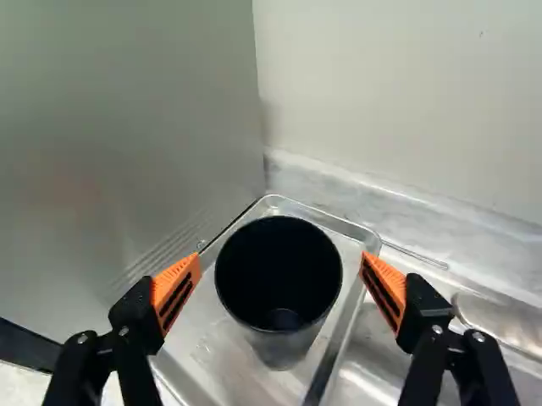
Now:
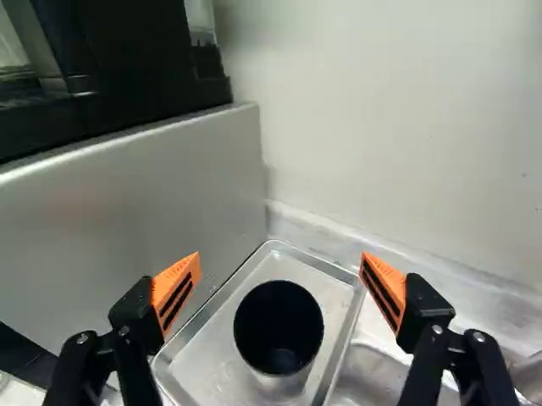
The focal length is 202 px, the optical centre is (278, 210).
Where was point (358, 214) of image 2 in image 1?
[373, 157]
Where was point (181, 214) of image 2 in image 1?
[147, 133]
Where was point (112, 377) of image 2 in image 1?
hidden
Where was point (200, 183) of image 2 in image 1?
[171, 92]
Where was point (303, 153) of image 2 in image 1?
[308, 79]
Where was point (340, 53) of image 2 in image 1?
out of view
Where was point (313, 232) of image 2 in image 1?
[318, 182]
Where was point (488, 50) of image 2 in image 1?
out of view
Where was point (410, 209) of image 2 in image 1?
[440, 144]
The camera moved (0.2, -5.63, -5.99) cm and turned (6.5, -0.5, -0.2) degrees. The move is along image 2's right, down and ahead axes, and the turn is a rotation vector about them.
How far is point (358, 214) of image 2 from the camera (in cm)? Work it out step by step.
In image 1: (373, 157)
Lens distortion: small
Without the rotation = (373, 157) rotated by (-6.5, 0.5, 0.2) degrees = (373, 181)
Parallax in y = 181 - 214 = -33 px
Pixels from centre = 181 - 210 = -29 px
Depth = (focal length × move down - pixels from centre × move ahead) / parallax = (202 × (-5.63) - (-29) × (-5.99)) / (-33) = (-1137.26 - 173.71) / (-33) = -1310.97 / (-33) = 39.7 cm
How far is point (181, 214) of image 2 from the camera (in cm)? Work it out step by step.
In image 1: (147, 133)
Lens distortion: small
Without the rotation = (147, 133) rotated by (-6.5, 0.5, 0.2) degrees = (154, 158)
Parallax in y = 158 - 214 = -56 px
Pixels from centre = 158 - 210 = -52 px
Depth = (focal length × move down - pixels from centre × move ahead) / parallax = (202 × (-5.63) - (-52) × (-5.99)) / (-56) = (-1137.26 - 311.48) / (-56) = -1448.74 / (-56) = 25.9 cm
